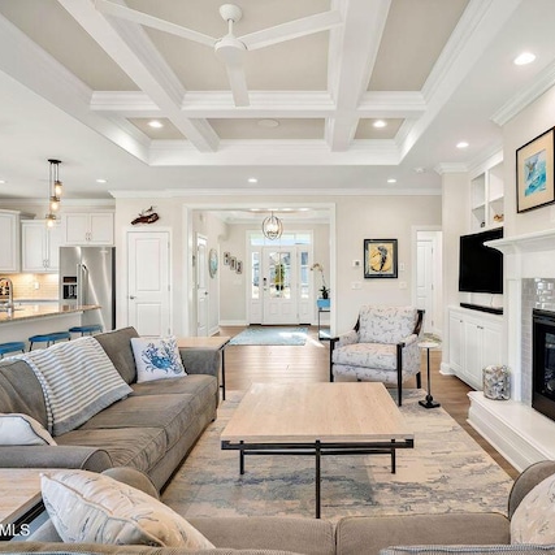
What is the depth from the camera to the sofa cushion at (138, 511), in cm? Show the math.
Edge pixels: (56, 532), (208, 540)
True size across the line of sight ≈ 33.4 cm
Size in pixels = √((208 - 56)² + (540 - 532)²) = 152 px
Focal length ≈ 410 px
Depth = focal length × true size / size in pixels = 410 × 33.4 / 152 = 90.1 cm
